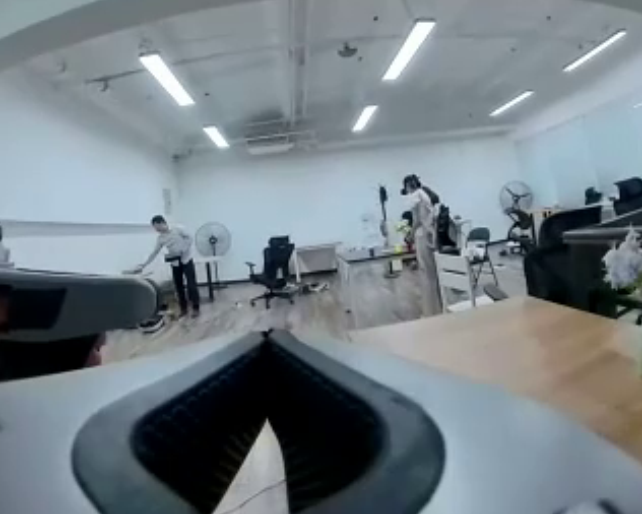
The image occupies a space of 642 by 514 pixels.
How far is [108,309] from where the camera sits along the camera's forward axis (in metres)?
0.139

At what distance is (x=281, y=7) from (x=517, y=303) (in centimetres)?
319.7

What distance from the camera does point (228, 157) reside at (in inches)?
213.31

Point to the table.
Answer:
(602, 380)

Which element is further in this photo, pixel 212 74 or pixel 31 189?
pixel 212 74

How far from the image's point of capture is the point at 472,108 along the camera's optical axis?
5478 mm

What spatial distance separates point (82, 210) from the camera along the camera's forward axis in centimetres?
303.9

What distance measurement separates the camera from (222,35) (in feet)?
8.875

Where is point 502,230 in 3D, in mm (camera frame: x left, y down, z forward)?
(-3842, -418, 6179)

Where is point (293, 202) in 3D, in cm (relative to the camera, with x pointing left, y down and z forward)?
(50.3, -101.3, 565.9)

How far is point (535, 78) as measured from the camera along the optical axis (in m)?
4.870

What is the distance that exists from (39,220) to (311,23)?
3.779 meters

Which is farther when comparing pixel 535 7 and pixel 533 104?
pixel 533 104

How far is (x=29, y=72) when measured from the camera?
72.87 inches

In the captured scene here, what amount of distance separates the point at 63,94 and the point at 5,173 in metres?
1.273

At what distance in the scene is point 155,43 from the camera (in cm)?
249.4

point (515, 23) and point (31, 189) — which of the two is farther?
point (515, 23)

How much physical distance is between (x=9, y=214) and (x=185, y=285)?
2850 mm
